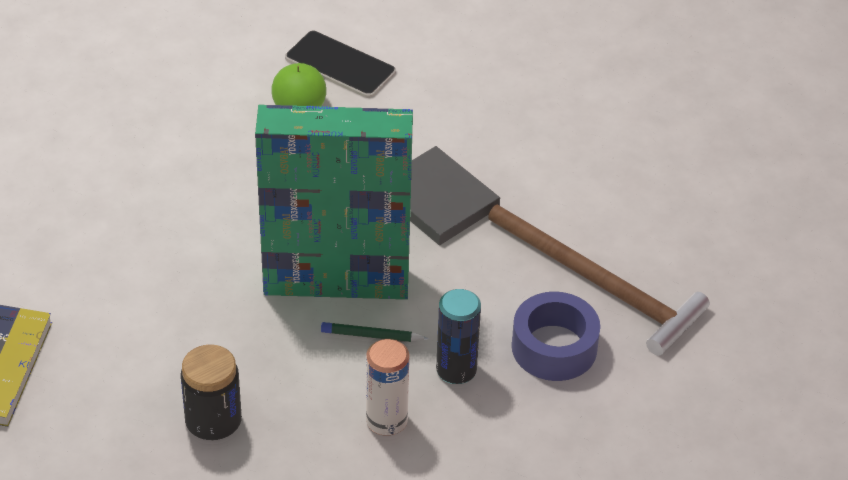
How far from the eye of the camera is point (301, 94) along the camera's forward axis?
2896 mm

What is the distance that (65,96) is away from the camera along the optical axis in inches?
116.84

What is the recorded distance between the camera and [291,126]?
8.201 feet

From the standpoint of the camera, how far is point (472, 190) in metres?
2.82

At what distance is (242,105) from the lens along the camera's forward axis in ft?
9.72

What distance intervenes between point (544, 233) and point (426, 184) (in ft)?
0.61

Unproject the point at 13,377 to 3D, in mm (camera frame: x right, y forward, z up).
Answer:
(-525, 2580, -176)

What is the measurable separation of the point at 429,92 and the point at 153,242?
492 millimetres

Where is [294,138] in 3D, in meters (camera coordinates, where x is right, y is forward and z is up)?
(-0.160, 2.495, 0.126)

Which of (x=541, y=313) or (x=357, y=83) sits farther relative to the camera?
(x=357, y=83)

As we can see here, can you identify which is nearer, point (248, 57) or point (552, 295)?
point (552, 295)

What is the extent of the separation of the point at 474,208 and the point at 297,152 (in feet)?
1.22

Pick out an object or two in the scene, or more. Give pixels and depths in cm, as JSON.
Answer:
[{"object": "can", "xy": [458, 336], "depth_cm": 253.9}]

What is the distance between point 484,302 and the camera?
2712 millimetres

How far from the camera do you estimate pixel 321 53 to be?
119.42 inches

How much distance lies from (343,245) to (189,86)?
1.603ft

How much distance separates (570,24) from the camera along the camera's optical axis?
3.10 m

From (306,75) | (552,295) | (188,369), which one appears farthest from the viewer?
(306,75)
